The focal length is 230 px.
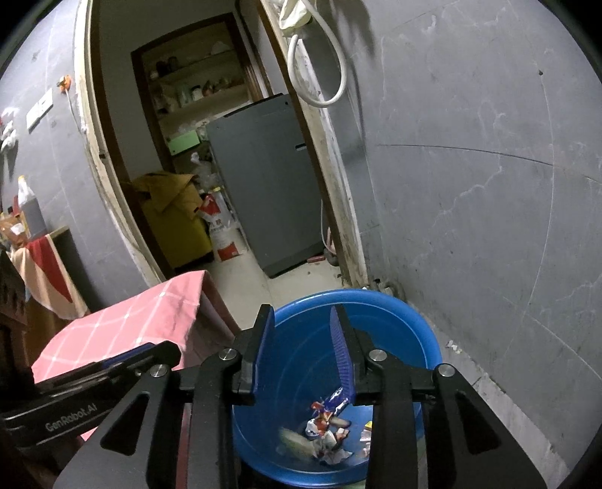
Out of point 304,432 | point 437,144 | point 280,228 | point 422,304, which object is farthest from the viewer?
point 280,228

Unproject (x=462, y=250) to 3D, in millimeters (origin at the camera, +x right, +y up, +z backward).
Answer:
(389, 0, -452)

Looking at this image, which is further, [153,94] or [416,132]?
[153,94]

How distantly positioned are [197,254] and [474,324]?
5.588 feet

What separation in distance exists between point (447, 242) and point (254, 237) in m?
0.848

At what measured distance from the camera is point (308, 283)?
1.127 meters

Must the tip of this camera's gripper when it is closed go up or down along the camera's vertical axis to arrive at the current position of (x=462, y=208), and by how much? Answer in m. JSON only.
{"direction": "up", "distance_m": 0.129}

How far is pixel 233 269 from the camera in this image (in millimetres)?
1482

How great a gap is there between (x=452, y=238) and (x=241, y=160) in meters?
0.876

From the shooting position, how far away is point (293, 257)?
48.08 inches

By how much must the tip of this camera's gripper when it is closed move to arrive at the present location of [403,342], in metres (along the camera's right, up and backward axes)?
(0.137, -0.085, -0.137)

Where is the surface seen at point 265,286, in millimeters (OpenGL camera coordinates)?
(-180, -188, -1214)

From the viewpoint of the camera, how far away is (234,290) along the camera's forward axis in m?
1.264

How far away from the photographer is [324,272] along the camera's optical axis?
3.783 feet

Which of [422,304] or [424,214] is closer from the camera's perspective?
[424,214]

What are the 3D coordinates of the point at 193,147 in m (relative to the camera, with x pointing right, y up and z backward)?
(-0.801, 0.789, -1.509)

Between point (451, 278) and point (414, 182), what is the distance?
0.913ft

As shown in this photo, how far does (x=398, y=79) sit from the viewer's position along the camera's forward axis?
15.43 inches

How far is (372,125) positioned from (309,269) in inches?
31.54

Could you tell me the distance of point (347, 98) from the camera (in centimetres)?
61.8

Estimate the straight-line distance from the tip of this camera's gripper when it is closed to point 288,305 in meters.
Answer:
0.225

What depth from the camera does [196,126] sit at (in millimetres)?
1561

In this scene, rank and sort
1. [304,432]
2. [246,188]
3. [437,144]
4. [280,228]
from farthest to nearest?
1. [280,228]
2. [246,188]
3. [437,144]
4. [304,432]

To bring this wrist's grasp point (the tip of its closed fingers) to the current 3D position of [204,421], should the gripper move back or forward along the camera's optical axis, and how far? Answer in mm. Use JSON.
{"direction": "back", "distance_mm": 82}

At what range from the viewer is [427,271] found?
2.053 ft

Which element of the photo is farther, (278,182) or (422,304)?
(278,182)

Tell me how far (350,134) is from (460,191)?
1.356 feet
